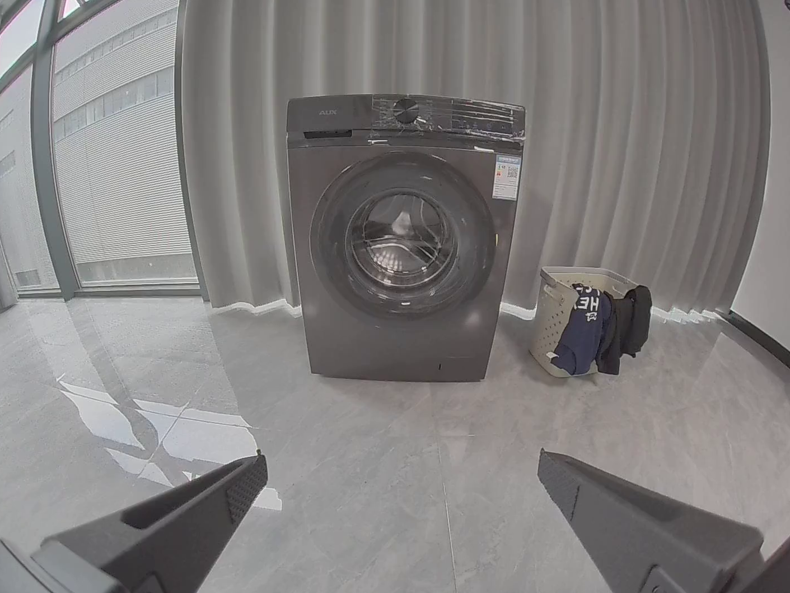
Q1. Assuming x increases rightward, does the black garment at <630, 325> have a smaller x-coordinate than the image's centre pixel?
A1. no

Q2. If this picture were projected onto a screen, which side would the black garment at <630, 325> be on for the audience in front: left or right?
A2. right

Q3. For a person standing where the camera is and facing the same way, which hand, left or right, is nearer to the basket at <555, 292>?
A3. right

